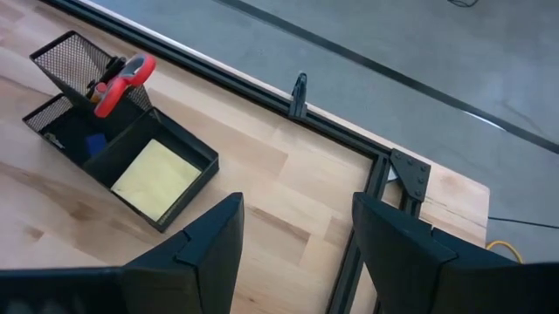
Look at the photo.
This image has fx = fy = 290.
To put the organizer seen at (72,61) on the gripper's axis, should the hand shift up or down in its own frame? It's up.
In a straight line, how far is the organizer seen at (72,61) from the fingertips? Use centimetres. Around 37.2 centimetres to the organizer seen at (72,61).
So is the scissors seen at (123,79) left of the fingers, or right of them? Looks like left.
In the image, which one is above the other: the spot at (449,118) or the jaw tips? In the image, the spot at (449,118) is above the jaw tips.
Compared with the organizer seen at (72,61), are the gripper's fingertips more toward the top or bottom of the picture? The gripper's fingertips are closer to the bottom edge than the organizer seen at (72,61).
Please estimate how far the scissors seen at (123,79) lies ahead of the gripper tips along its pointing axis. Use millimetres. Looks like 167 millimetres.
